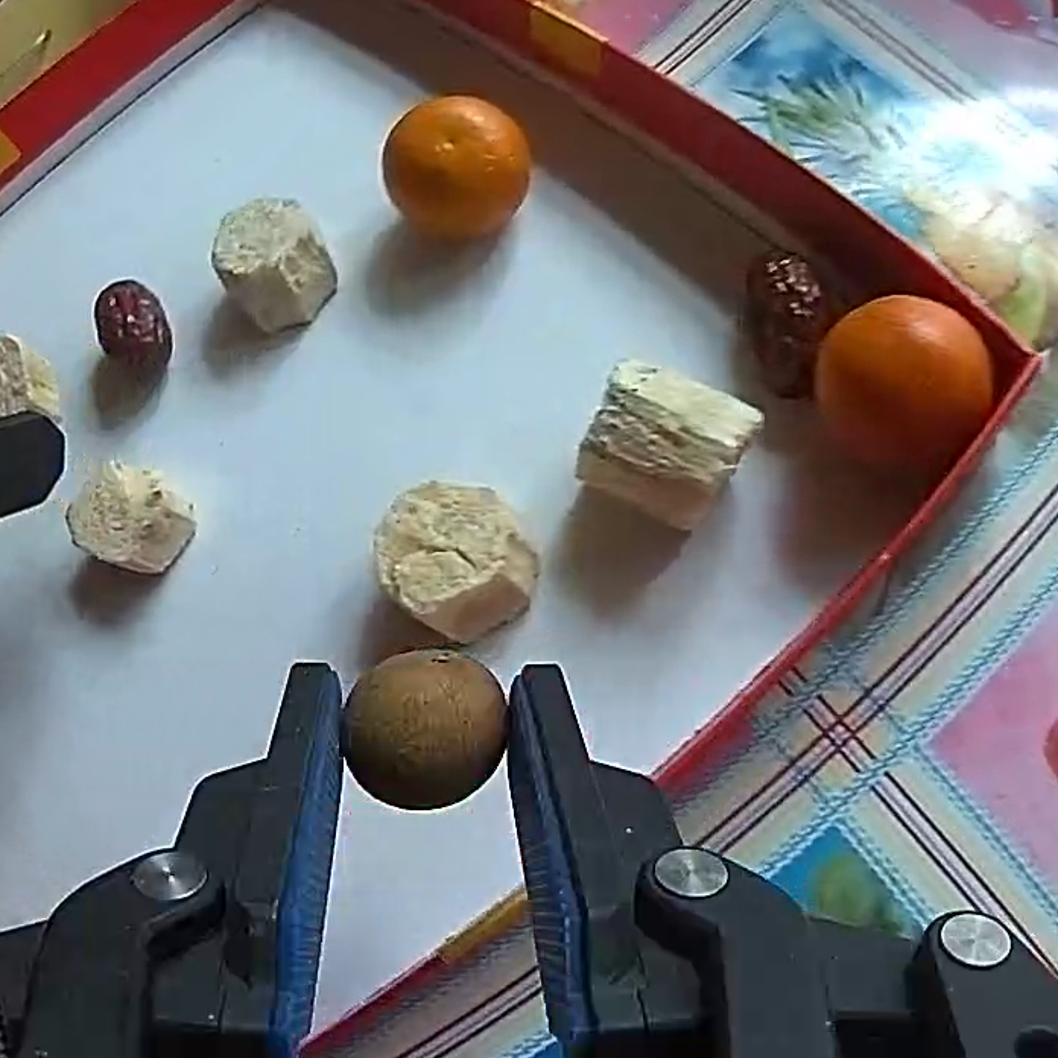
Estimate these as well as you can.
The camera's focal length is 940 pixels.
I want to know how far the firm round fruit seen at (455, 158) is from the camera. approx. 7.7 inches
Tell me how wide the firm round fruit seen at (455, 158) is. approx. 1.3 inches
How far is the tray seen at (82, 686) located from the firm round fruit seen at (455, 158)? approx. 5.7 inches
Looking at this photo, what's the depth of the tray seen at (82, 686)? approx. 7.9 inches
